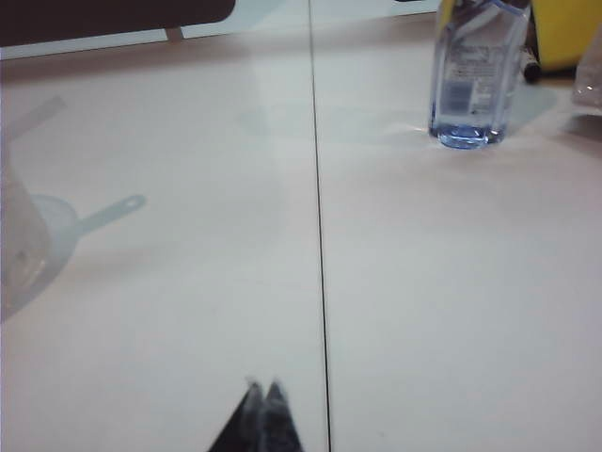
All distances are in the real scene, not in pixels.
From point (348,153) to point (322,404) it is 220 millimetres.
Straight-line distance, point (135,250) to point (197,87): 274 millimetres.
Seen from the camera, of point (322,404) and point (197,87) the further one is point (197,87).
